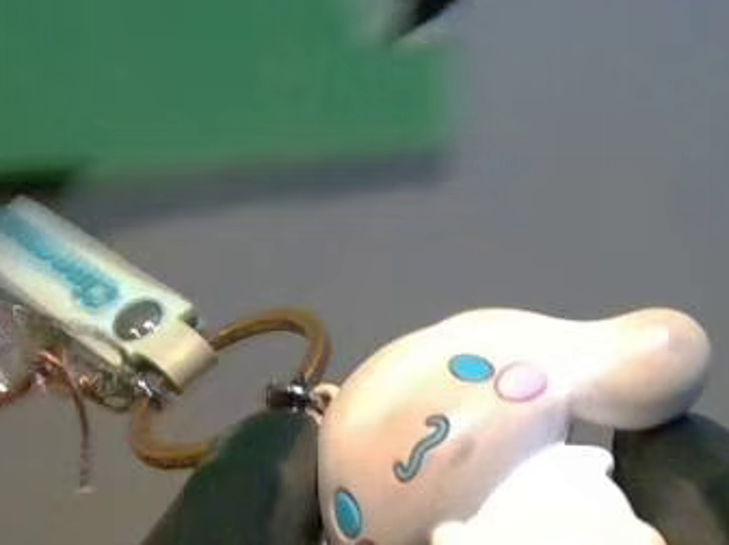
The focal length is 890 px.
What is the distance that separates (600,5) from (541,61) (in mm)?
35

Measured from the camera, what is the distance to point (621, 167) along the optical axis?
44.8cm

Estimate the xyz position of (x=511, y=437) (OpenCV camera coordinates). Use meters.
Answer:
(0.014, 0.016, 0.082)

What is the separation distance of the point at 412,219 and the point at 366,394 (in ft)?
1.249

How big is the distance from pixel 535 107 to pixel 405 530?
37.4cm

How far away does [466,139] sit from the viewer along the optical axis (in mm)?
441

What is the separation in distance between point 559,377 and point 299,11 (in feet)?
1.152

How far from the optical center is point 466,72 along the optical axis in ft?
1.386

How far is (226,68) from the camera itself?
425 mm

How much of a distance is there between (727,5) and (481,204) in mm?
145

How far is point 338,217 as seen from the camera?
468 mm

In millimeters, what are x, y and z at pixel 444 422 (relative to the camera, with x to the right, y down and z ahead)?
(8, 14, 82)

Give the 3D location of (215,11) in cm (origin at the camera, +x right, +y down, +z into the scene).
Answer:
(-6.6, -11.5, 41.2)

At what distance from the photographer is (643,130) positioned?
43.7cm

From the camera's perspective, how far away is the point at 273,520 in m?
0.074

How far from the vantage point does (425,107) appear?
431mm

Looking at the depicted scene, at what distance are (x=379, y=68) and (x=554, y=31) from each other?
0.082m

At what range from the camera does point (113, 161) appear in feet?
1.490
